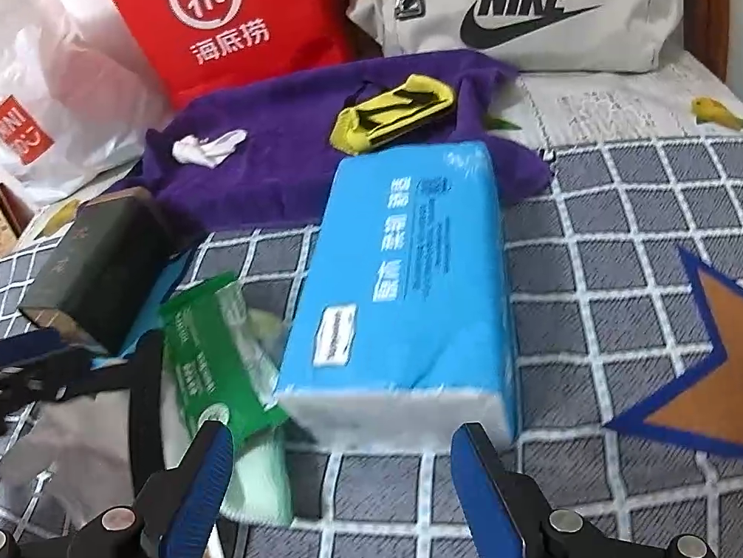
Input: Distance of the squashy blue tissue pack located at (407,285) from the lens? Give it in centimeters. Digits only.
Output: 18.0
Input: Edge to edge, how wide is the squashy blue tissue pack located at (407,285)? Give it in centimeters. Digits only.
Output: 8.9
